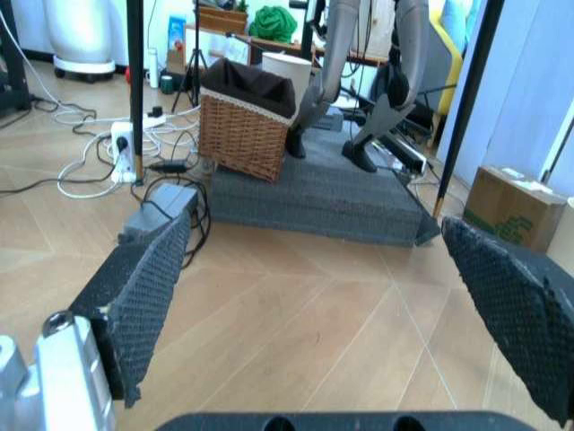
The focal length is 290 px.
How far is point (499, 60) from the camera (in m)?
1.509
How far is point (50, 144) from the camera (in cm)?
130.0
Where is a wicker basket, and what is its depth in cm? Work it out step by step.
Pixel: (242, 136)
Edge pixels: (201, 122), (284, 150)
Apparent span = √((284 − 201)² + (150 − 122)²) = 88 px
Real span ≈ 28.9 cm
Depth = focal length × real span / apparent span = 290 × 28.9 / 88 = 95.2 cm
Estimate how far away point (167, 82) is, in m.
2.205
